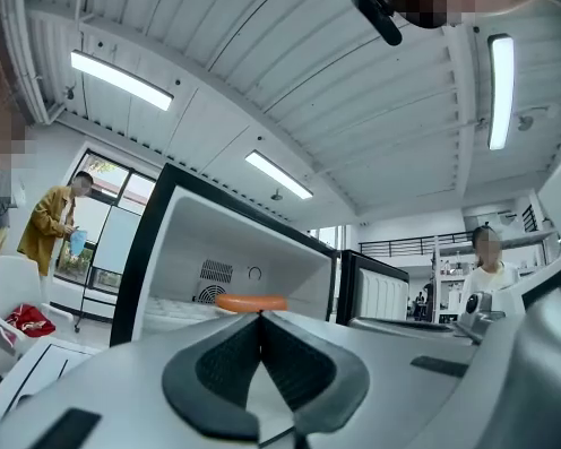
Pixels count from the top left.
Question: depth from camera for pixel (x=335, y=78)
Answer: Somewhere near 54.8 inches.

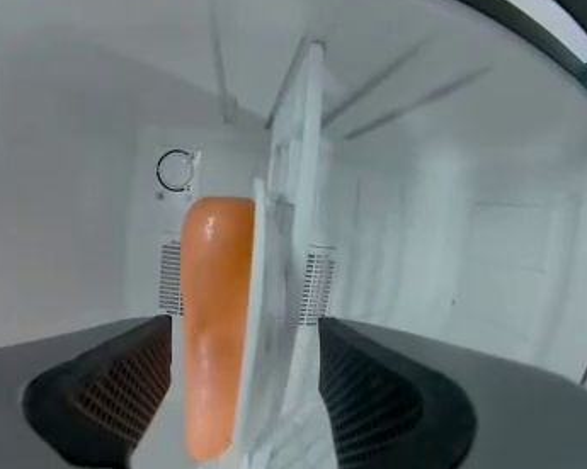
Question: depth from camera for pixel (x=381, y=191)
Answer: Somewhere near 12.6 inches.

